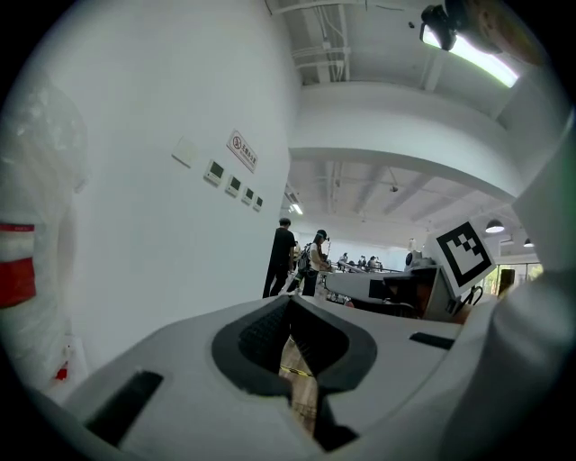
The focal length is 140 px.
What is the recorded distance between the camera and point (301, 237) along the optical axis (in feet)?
18.403

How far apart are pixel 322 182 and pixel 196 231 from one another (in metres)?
4.006

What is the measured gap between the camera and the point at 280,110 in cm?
97.4

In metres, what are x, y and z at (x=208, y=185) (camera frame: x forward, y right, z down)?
(0.521, -0.342, -0.189)

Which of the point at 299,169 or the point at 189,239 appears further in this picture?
the point at 299,169

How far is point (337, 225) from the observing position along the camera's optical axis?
5.122 meters

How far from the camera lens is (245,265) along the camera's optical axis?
2.878ft

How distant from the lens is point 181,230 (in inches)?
17.05

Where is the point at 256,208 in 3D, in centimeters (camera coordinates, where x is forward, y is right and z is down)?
(91.7, -22.1, -14.8)

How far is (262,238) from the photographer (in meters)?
1.061

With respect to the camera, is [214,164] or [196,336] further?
[214,164]

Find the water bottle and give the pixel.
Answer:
(22, 271)

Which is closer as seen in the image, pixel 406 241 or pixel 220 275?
pixel 220 275

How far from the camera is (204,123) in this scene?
0.418m

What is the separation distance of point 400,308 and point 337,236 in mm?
5344

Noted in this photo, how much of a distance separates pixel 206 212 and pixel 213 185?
0.121m

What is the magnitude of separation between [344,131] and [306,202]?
3763 mm

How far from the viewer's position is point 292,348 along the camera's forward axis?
4.644 ft
